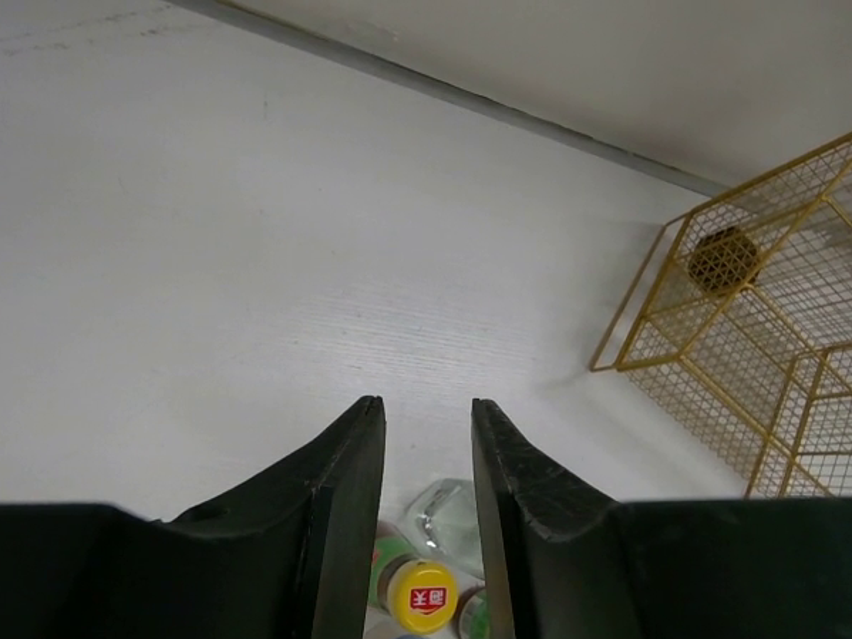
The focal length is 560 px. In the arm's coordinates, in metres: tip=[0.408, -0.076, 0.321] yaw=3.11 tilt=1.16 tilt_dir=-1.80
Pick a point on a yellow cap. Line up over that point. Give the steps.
Yellow cap: at (424, 587)
Where the gripper would land: (277, 454)
Offset right in the image ≈ 0.047 m
Offset up in the image ≈ -0.069 m
Image right, in the arm's axes = (cos(yaw), sin(yaw)) = (cos(3.11), sin(3.11)) = (-1.000, 0.032)
Image up, in the arm's axes = (-sin(yaw), cos(yaw)) = (-0.032, -1.000)
Move = offset right × image right + offset up × image up = 0.047 × (-1.000, 0.032) + (-0.069) × (-0.032, -1.000) = (-0.045, 0.071) m
Goal = tip + move = (0.408, -0.076) + (-0.045, 0.071) = (0.363, -0.005) m
Length of the move = √((-0.045)² + 0.071²) = 0.084 m
Lined up before the move (within 0.02 m)? 0.084 ≥ 0.02, so no
